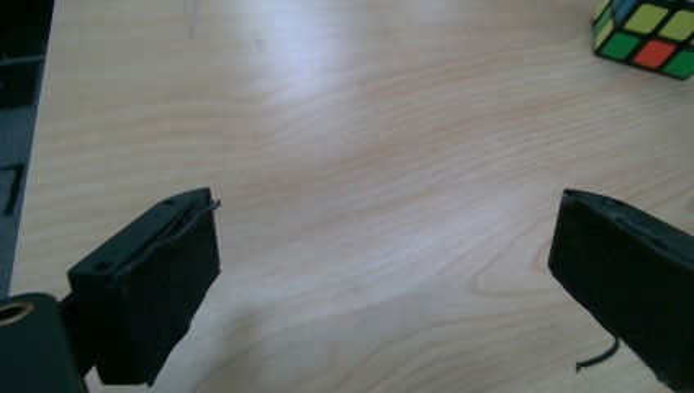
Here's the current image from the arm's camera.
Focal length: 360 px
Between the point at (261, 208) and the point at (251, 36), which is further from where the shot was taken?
point at (251, 36)
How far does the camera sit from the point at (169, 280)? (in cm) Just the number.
7.1
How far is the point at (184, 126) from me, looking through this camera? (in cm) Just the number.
16.0
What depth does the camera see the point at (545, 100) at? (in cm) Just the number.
19.7
